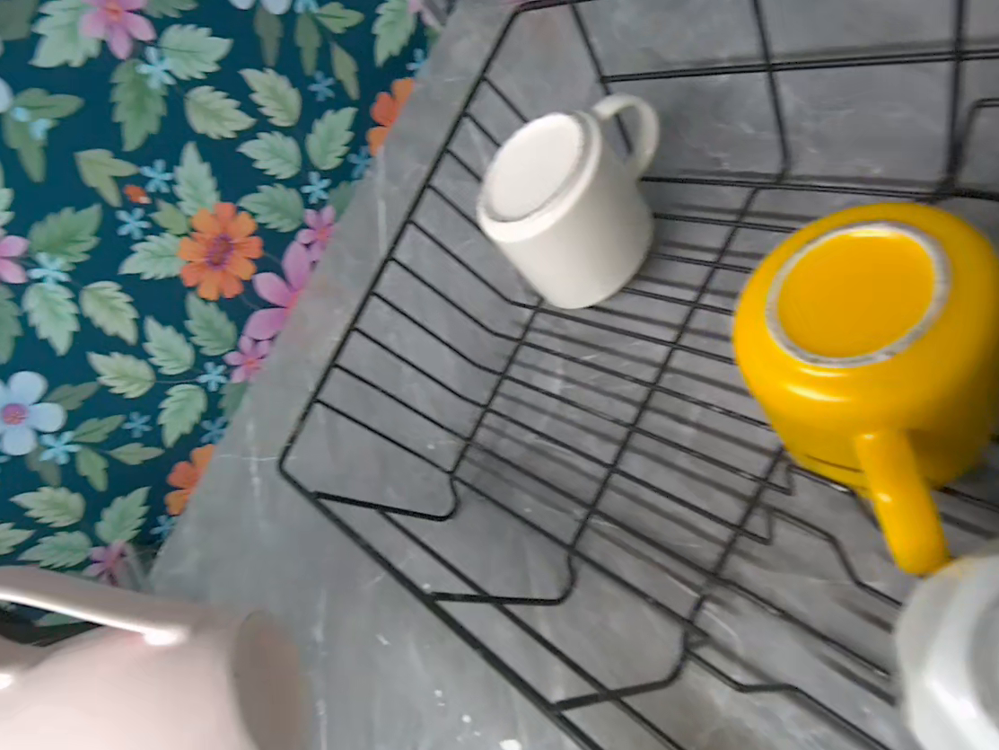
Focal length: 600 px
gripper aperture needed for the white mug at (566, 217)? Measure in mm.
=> 100 mm
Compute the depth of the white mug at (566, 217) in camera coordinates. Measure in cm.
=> 33.5 cm
